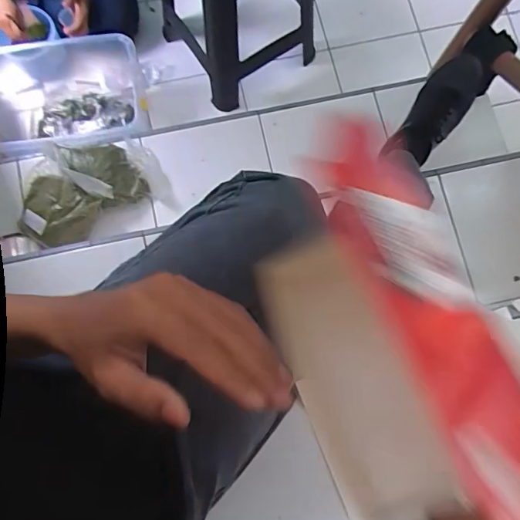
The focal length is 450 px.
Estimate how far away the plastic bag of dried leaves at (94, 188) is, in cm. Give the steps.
Edges: (18, 225), (163, 170)
Physical size ≈ 34.0 cm
Size in pixels = √((163 - 18)² + (225 - 170)²) = 155 px
Depth = focal length · physical size / size in pixels = 450 · 34.0 / 155 = 98.7 cm
